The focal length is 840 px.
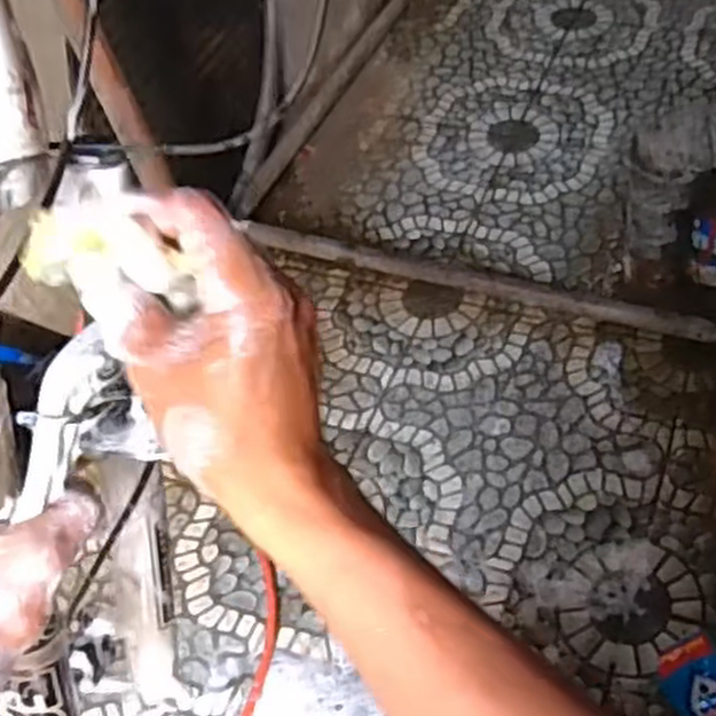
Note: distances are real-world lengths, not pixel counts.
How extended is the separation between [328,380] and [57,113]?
1.539 ft

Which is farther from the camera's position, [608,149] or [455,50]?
[455,50]

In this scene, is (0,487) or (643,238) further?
(643,238)

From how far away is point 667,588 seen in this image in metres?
0.911

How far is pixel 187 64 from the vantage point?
1.355m

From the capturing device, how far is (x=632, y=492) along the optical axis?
99.5 centimetres

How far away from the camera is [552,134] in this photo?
4.820 feet

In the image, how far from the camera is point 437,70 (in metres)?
1.634

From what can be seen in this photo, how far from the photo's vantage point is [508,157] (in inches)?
57.18

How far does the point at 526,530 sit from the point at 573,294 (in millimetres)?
377

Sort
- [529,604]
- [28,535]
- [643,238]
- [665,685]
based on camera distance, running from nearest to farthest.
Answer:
1. [28,535]
2. [665,685]
3. [529,604]
4. [643,238]

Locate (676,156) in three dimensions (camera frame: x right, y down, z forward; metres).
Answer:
(0.394, -0.248, 0.992)

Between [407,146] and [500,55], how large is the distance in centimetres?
31.8

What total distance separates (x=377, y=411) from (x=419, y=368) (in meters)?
0.090

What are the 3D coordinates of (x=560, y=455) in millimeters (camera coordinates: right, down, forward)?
(267, 127, 1055)

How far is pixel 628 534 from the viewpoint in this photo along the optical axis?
3.152ft

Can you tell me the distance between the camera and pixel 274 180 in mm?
1478

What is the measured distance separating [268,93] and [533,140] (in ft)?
1.515

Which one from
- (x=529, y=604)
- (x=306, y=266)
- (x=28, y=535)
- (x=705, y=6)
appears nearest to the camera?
(x=28, y=535)

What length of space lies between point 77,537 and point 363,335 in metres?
0.838

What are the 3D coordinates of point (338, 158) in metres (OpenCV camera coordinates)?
(-0.022, -0.345, 1.506)

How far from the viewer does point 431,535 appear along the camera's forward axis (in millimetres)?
1022
